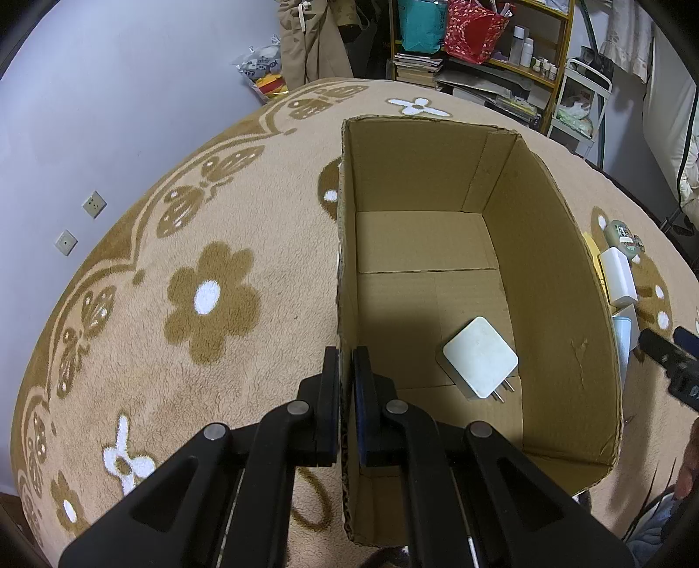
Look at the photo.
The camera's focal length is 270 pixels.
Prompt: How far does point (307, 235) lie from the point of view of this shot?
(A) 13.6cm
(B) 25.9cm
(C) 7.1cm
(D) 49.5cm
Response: B

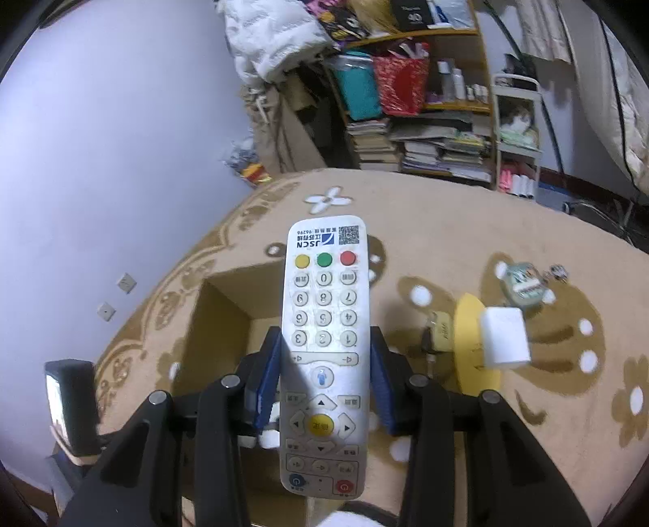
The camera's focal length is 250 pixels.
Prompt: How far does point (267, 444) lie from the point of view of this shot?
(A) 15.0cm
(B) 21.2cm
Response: B

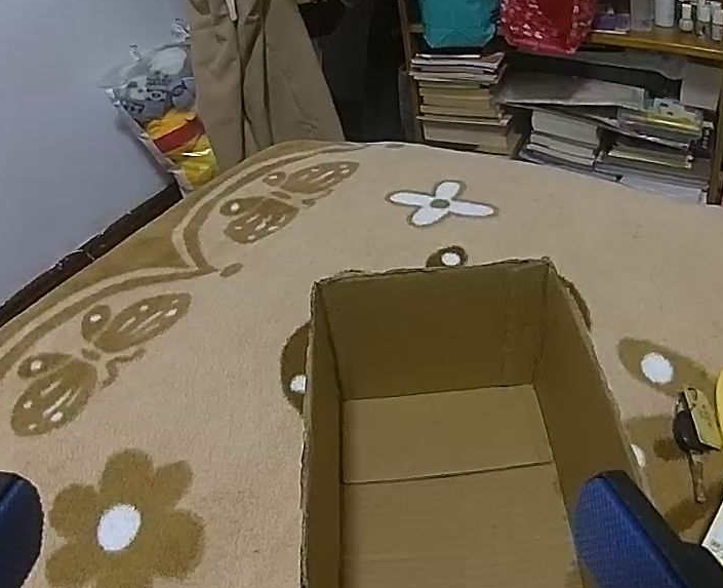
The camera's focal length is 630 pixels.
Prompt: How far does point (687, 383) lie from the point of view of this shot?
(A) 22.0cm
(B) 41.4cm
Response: B

